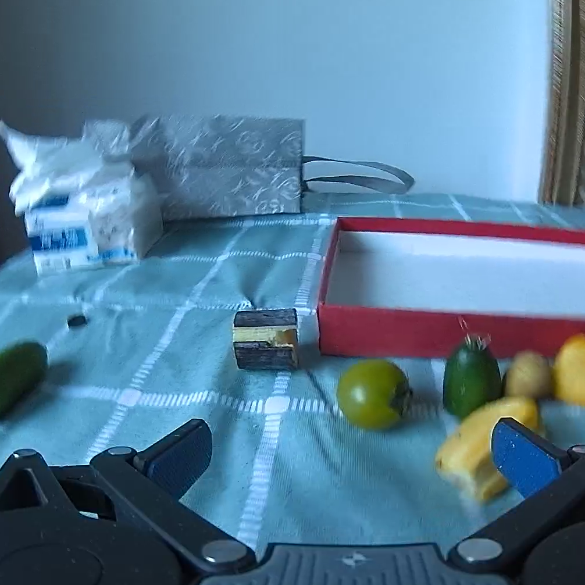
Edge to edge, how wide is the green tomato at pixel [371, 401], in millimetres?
34 millimetres

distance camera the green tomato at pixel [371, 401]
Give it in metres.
0.194 metres

